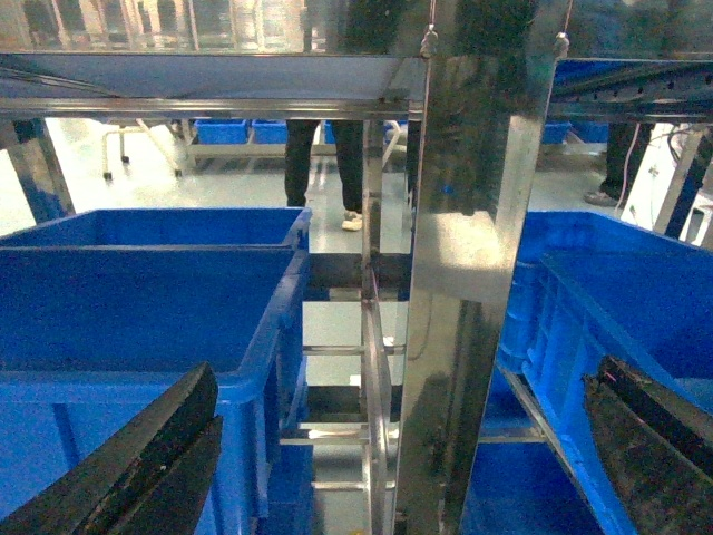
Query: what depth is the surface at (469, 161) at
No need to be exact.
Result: about 140 mm
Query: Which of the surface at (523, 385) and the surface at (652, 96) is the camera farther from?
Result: the surface at (523, 385)
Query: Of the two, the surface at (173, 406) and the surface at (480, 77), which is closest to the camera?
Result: the surface at (173, 406)
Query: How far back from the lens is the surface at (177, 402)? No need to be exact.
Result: about 83 mm
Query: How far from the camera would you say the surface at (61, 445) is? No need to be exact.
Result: about 303 mm
